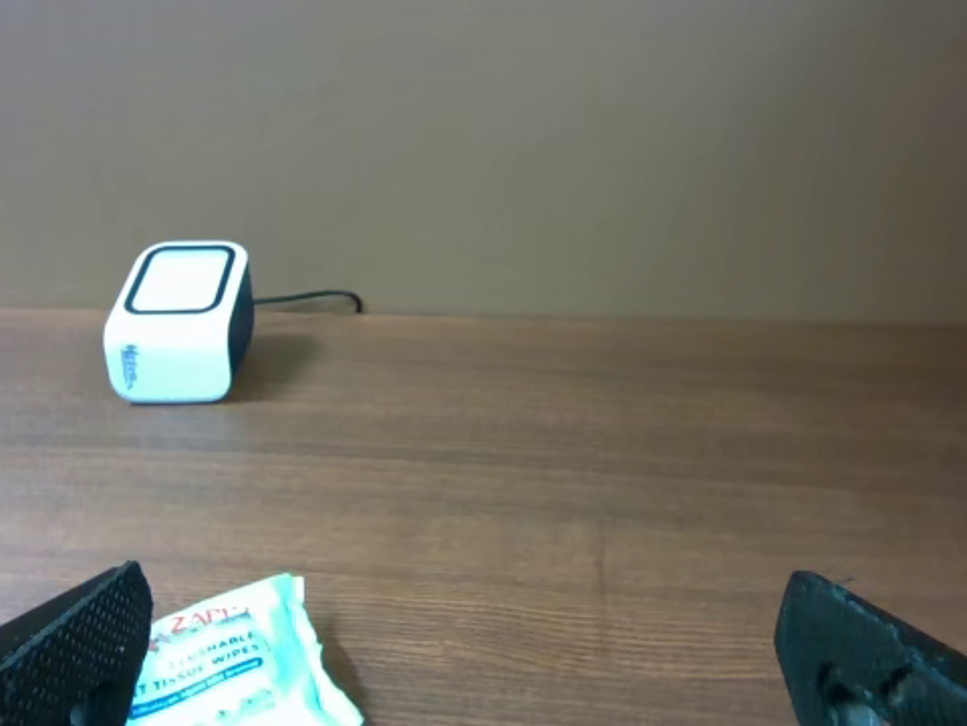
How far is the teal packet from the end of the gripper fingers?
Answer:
196 mm.
